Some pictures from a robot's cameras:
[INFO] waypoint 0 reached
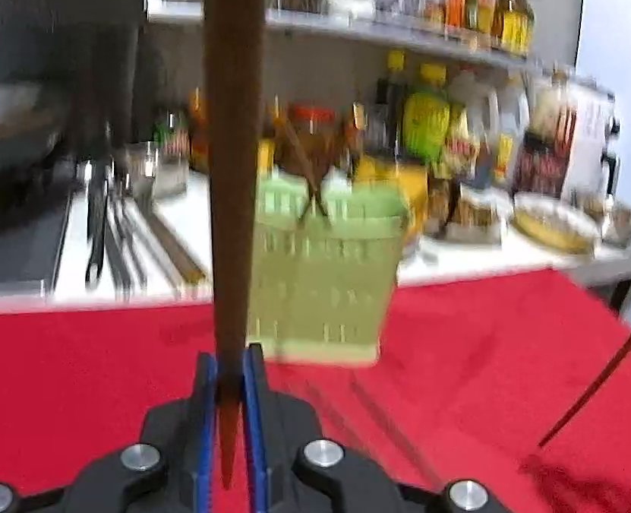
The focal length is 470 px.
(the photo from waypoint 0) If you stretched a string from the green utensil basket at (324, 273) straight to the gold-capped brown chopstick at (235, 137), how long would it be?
31.5 centimetres.
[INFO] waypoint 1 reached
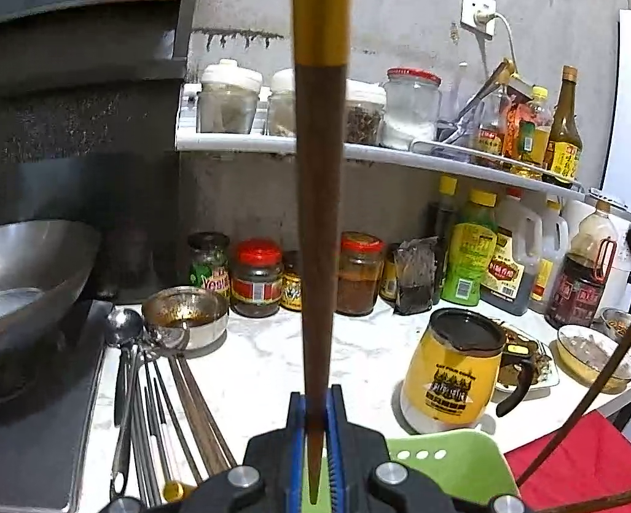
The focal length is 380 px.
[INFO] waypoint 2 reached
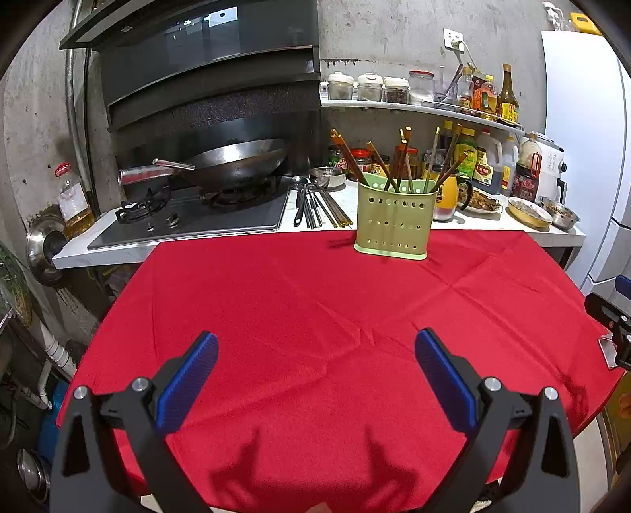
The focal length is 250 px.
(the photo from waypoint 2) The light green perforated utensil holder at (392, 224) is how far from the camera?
41.2 centimetres.
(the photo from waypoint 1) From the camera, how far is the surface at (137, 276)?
58.3 centimetres.
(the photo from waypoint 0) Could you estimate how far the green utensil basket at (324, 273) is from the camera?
36.9 centimetres.
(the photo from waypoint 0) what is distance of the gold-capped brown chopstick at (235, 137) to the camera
5.6 centimetres.
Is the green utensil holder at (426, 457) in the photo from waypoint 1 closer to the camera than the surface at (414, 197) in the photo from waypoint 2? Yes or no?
Yes.
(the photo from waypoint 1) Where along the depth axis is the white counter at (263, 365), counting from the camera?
49.4 centimetres.
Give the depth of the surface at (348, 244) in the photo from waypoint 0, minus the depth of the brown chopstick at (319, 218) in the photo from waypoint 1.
30.0 centimetres.
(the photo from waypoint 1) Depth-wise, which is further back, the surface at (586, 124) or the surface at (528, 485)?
The surface at (586, 124).
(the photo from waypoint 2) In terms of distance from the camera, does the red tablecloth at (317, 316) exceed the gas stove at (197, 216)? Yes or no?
No.
